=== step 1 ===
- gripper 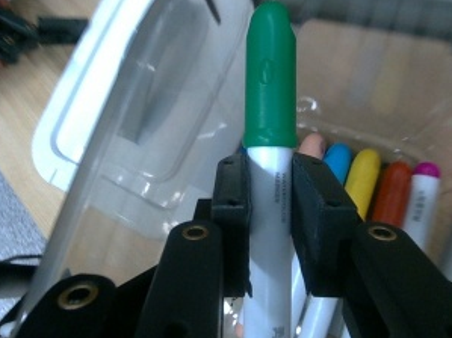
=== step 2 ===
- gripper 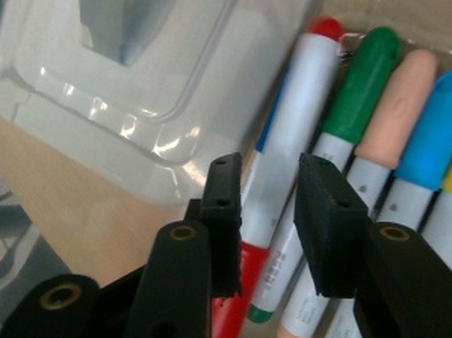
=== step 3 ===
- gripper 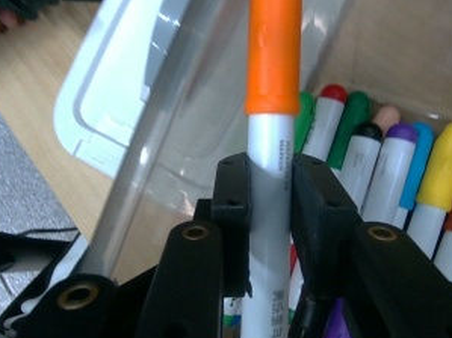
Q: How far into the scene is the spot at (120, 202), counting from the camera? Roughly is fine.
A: Approximately 9 cm.
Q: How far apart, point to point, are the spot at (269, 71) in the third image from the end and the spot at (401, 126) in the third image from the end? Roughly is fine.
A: Approximately 16 cm.
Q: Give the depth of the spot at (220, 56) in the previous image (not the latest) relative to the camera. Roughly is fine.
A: Maybe 16 cm.
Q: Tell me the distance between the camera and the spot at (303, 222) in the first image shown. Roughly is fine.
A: That's 9 cm.
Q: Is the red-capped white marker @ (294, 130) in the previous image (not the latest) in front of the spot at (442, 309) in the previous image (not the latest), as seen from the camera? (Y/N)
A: N
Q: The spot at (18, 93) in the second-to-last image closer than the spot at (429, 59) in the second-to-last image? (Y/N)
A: N
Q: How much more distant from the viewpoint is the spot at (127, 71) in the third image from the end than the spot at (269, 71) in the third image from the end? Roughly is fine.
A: Depth difference is 3 cm.
